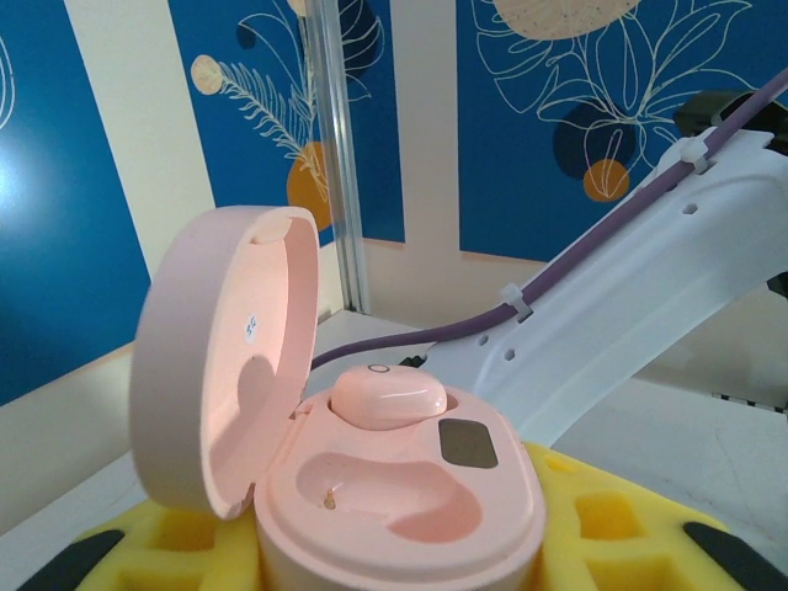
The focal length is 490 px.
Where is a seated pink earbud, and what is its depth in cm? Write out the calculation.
Position in the image: (376, 397)
Edge pixels: (331, 397), (446, 397)
Size in the image = 446 − 331 = 115 px
True size ≈ 2.1 cm
Depth = focal length × true size / size in the image = 490 × 2.1 / 115 = 8.9 cm
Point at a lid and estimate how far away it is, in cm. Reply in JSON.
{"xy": [259, 351], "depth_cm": 8.9}
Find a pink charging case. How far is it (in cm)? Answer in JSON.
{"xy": [431, 504], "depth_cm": 6.7}
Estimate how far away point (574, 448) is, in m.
0.570
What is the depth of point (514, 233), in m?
0.782
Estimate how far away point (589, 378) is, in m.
0.203
